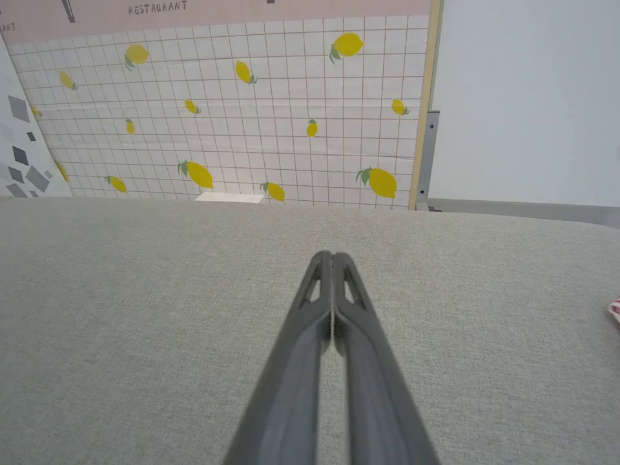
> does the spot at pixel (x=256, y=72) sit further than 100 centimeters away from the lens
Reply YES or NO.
NO.
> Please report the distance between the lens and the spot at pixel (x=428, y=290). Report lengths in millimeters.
I'd estimate 293 millimeters.
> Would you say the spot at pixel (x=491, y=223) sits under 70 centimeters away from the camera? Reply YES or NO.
YES.
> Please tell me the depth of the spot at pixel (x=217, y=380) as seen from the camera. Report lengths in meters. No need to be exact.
That's 0.23 meters.
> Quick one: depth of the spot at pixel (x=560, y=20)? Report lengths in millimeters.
Roughly 781 millimeters.
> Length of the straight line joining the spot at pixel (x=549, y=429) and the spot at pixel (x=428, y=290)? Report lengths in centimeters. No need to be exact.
Around 13 centimeters, point to point.
